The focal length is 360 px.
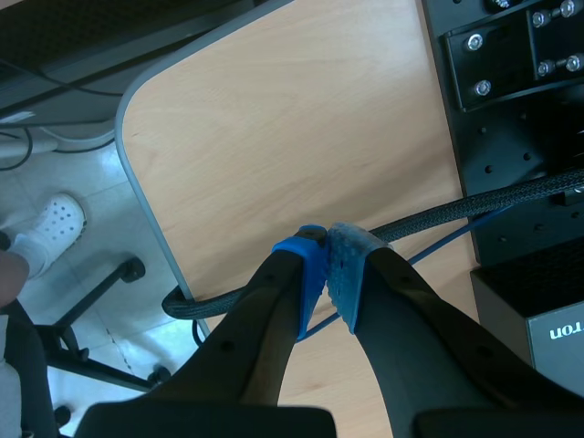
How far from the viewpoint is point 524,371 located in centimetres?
6.3

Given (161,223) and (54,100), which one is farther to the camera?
(54,100)

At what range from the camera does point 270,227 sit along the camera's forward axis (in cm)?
29.0

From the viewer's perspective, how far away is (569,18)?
22.0 cm

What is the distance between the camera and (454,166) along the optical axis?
0.28 metres

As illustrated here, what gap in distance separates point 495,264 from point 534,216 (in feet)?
0.16

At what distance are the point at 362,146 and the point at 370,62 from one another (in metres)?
0.06

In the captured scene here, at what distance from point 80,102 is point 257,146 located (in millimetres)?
462

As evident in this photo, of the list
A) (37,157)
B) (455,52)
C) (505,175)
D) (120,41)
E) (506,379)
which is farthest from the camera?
(37,157)

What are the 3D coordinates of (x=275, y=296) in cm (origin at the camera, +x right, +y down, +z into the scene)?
(-0.5, 1.7, 8.5)

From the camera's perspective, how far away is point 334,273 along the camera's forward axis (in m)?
0.13

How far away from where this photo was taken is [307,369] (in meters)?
0.34

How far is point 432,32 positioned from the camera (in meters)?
0.25

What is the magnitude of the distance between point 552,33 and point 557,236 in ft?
0.51

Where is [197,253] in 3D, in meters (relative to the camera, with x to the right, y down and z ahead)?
(-0.080, 0.022, 0.294)

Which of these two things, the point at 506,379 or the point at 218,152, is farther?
the point at 218,152

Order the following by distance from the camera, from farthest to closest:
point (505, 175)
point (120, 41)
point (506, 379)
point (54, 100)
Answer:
point (54, 100)
point (120, 41)
point (505, 175)
point (506, 379)

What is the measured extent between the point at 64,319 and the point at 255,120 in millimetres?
931

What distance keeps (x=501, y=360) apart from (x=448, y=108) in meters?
0.24

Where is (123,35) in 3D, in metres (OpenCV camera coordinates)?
(-0.192, -0.215, 0.400)

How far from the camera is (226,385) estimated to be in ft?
0.20

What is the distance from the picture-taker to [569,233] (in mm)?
291

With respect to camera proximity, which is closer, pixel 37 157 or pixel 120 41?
pixel 120 41
